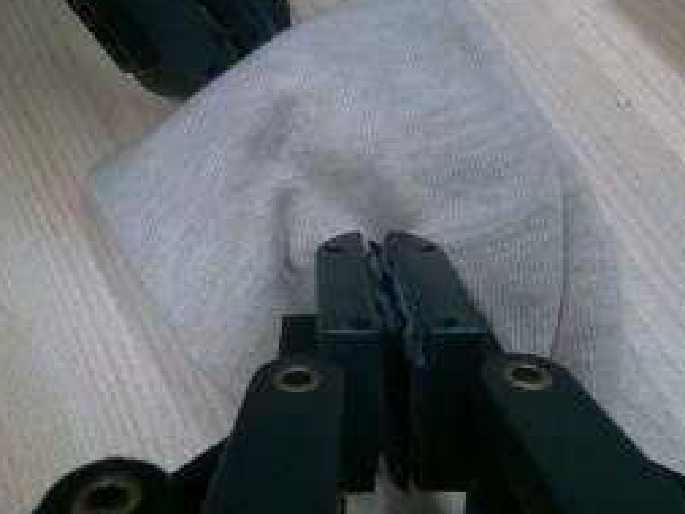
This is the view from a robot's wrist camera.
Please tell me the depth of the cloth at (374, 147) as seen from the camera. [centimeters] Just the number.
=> 9.3
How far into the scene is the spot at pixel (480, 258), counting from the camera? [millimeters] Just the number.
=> 91
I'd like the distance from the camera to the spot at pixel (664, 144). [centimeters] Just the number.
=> 12.9
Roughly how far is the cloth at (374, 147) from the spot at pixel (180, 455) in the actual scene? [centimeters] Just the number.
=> 7.0
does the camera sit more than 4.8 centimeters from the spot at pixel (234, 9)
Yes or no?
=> yes
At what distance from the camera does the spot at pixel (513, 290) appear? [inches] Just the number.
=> 3.5
